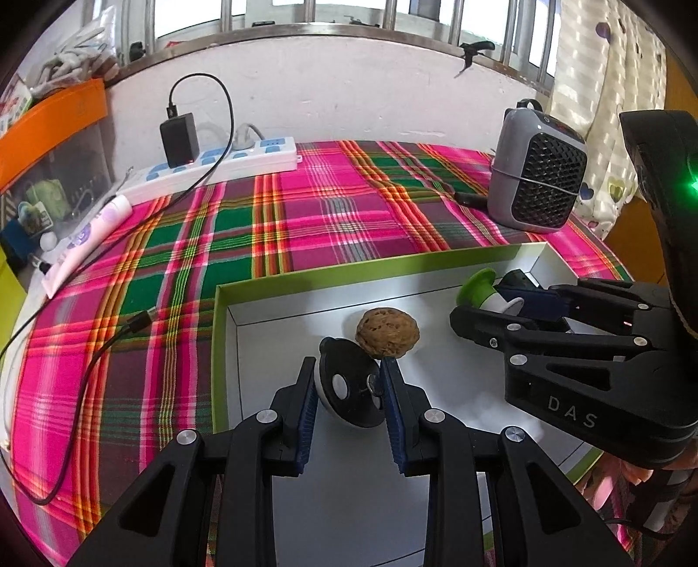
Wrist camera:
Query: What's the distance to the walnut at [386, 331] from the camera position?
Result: About 12.6 centimetres from the camera.
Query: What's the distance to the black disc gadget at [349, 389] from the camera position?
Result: About 10.1 centimetres from the camera.
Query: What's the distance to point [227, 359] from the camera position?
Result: About 11.6 centimetres from the camera.
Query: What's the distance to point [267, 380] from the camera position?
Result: About 13.0 centimetres from the camera.
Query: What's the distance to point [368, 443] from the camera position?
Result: About 11.2 centimetres from the camera.
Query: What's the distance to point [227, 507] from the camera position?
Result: About 4.0 centimetres from the camera.
